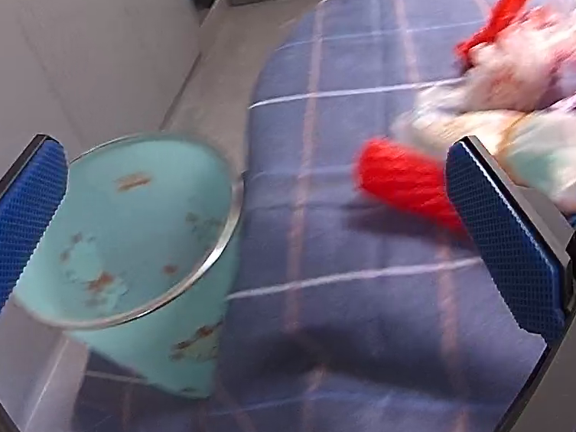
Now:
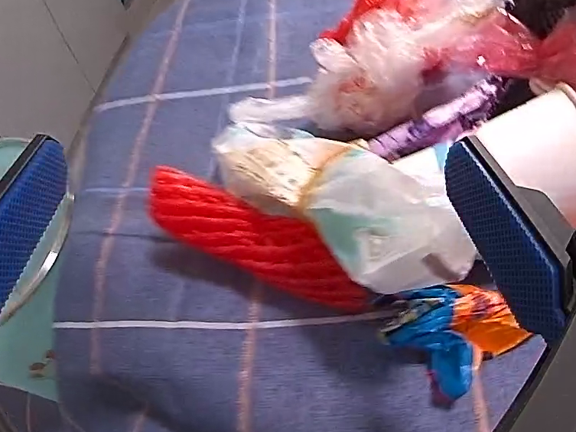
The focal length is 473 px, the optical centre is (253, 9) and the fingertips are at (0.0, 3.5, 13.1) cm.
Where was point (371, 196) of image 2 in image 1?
[564, 135]
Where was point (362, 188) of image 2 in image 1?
[557, 130]
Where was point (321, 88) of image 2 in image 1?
[476, 82]
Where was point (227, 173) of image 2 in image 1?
[426, 142]
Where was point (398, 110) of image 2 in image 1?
[534, 101]
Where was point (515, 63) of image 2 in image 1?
out of view
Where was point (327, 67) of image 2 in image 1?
[483, 65]
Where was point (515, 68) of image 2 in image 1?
out of view
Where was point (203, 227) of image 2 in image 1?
[407, 186]
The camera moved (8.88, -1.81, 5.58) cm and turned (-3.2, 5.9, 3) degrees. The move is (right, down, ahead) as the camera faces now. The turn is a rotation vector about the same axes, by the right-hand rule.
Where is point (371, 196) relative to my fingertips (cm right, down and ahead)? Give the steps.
Match in image 1: (564, 135)
Lens distortion: too large to triangulate
Estimated depth ≈ 14.2 cm
Right of the camera ≈ 3.8 cm
Down from the camera ≈ 6.1 cm
Offset = (right, down, depth) − fingertips = (3.8, 6.1, 14.2) − (0.0, 3.5, 13.1) = (3.8, 2.6, 1.1) cm
Between the fingers? no
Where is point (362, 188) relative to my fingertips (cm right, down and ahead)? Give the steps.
Match in image 1: (557, 130)
Lens distortion: too large to triangulate
Estimated depth ≈ 14.6 cm
Right of the camera ≈ 3.6 cm
Down from the camera ≈ 5.9 cm
Offset = (right, down, depth) − fingertips = (3.6, 5.9, 14.6) − (0.0, 3.5, 13.1) = (3.6, 2.4, 1.5) cm
Between the fingers? no
